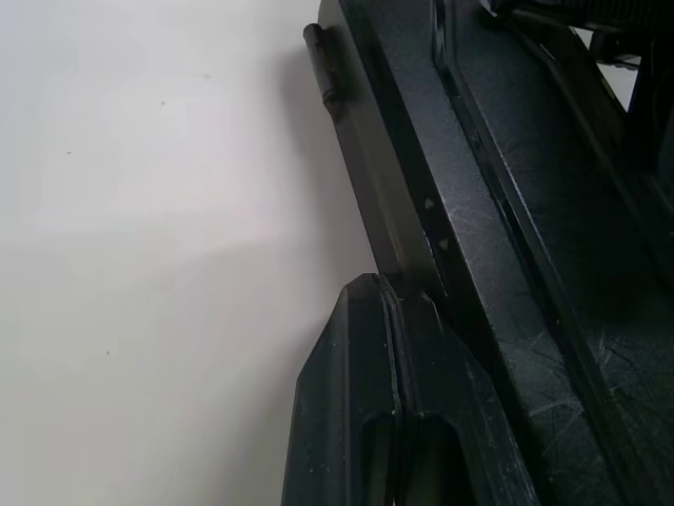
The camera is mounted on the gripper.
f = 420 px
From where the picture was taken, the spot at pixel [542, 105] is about 104mm away.
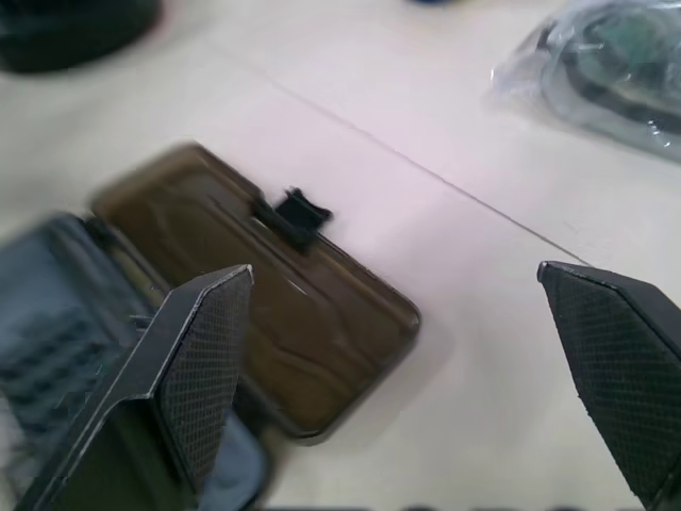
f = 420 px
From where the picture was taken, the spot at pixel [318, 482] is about 161mm away.
